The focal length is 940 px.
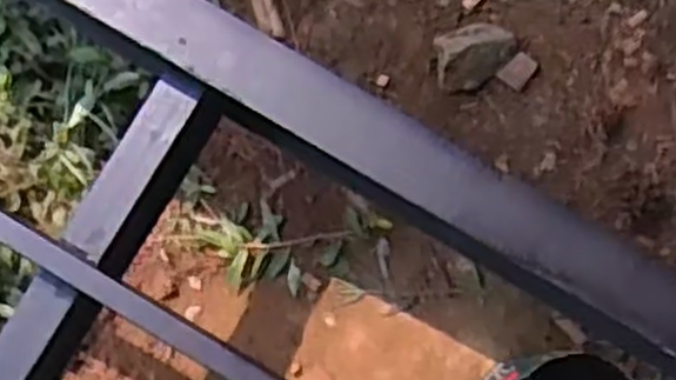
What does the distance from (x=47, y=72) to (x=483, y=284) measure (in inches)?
28.65

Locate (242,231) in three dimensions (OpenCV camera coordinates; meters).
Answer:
(-0.135, 0.060, 1.357)

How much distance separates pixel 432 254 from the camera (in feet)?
4.131

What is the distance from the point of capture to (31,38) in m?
1.479

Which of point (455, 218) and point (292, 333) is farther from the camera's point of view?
point (292, 333)

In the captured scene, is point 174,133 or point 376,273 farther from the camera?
point 376,273

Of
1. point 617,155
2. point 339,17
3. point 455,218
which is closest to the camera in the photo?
point 455,218

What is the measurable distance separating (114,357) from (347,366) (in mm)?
345

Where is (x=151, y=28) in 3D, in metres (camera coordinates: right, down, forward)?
(-0.200, -0.171, 1.052)

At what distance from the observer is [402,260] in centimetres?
126.8

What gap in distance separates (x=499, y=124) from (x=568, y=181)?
0.398 ft

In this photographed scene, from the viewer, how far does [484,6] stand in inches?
51.68

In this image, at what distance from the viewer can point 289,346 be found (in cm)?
129.5

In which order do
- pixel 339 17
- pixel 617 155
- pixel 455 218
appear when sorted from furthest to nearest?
pixel 339 17
pixel 617 155
pixel 455 218

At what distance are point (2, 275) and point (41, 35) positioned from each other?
369 mm

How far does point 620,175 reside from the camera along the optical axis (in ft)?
4.076

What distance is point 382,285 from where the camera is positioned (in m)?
1.272

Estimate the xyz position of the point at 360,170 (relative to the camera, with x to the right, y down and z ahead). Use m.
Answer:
(0.024, -0.020, 1.014)

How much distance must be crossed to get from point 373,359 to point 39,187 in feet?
1.845

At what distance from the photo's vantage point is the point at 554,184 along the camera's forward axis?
1256 mm

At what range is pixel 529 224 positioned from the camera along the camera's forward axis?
0.961 m

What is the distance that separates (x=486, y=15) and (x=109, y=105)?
552 mm
